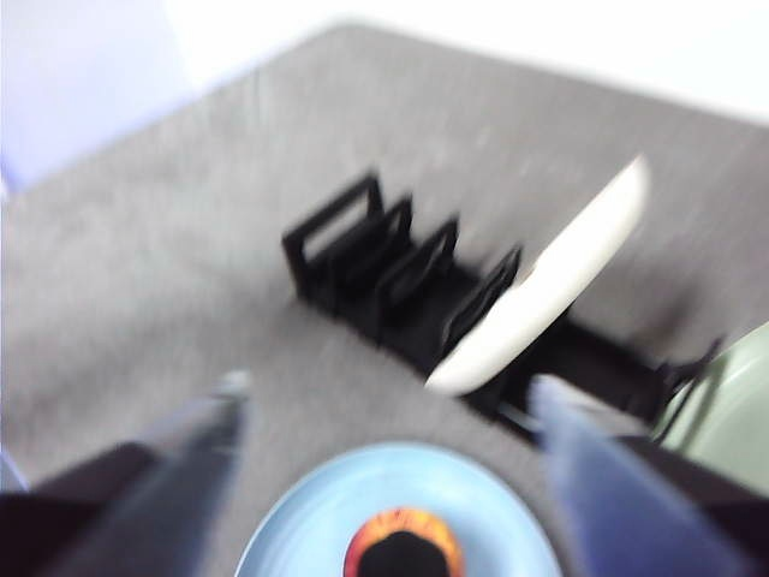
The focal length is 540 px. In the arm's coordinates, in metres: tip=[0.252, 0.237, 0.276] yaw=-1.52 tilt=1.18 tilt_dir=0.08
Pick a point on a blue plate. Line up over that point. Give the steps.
Blue plate: at (303, 537)
Where the gripper would land: below the picture
Error right in the picture ≈ -0.072 m
Error up in the picture ≈ 0.068 m
Picture right, in the arm's axes = (cos(yaw), sin(yaw)) = (cos(-1.52), sin(-1.52)) = (0.051, -0.999)
Picture up, in the arm's axes = (-sin(yaw), cos(yaw)) = (0.999, 0.051)
Move = error right × picture right + error up × picture up = -0.072 × (0.051, -0.999) + 0.068 × (0.999, 0.051) = (0.064, 0.075) m
New position = tip + move = (0.252, 0.237) + (0.064, 0.075) = (0.316, 0.312) m
Length of the move = √(0.064² + 0.075²) = 0.099 m
Lined up before moving (within 0.02 m)? 0.099 ≥ 0.02, so no
